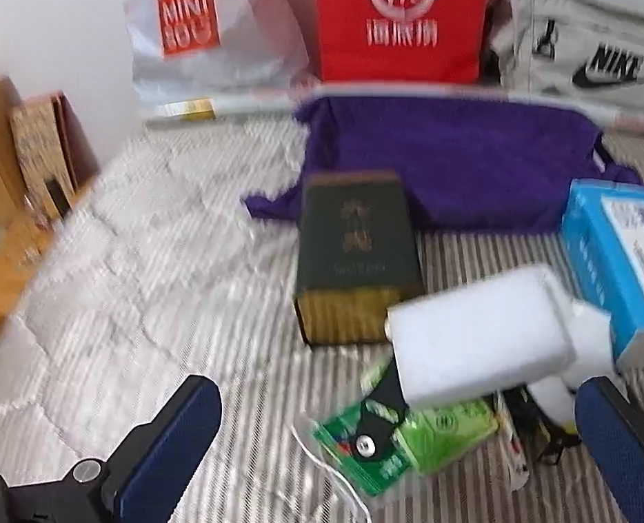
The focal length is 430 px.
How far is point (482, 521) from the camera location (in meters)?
0.199

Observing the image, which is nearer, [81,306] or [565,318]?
[565,318]

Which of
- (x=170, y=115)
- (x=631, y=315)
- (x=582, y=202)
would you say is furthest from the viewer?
(x=170, y=115)

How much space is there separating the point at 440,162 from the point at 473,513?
34.5cm

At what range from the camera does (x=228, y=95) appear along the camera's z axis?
0.527m

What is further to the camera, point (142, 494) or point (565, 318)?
point (565, 318)

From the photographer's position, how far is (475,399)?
0.218 meters

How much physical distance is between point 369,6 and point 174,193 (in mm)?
343

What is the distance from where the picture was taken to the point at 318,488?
226mm

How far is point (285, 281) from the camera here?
34.3 cm

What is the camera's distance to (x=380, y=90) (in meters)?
0.491

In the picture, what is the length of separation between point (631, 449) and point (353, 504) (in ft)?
0.616

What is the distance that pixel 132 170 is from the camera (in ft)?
1.617

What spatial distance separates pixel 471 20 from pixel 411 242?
39.7 cm

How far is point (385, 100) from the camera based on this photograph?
0.484 metres

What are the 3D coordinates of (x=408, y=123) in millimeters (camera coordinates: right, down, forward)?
(100, -167, 483)

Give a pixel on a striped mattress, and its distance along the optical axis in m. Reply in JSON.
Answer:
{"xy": [143, 277], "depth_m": 0.363}

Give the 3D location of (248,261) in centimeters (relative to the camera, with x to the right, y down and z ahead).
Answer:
(-6.4, 0.0, 36.3)
